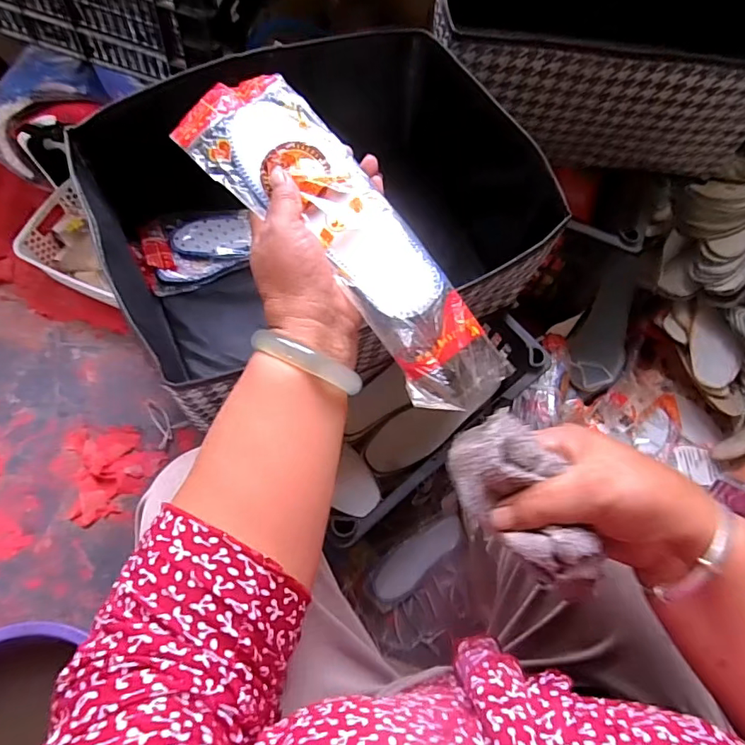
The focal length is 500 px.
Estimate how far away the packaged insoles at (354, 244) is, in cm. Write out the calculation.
Edge pixels: (210, 89), (491, 396)
True span ≈ 27.6 cm
Span in the image = √((491 - 210)² + (396 - 89)²) = 416 px
Distance = focal length · true span / span in the image = 500 · 27.6 / 416 = 33.2 cm
